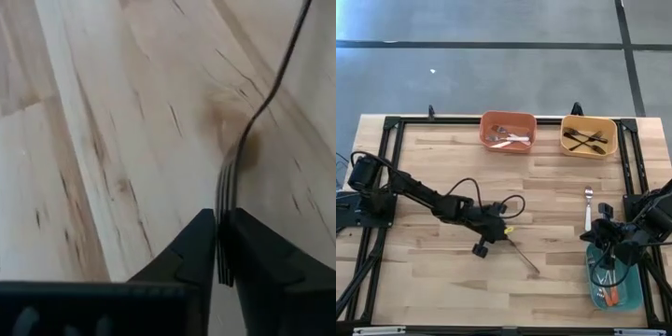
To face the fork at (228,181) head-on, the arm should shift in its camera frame up.
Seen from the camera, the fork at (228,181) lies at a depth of 12 centimetres.
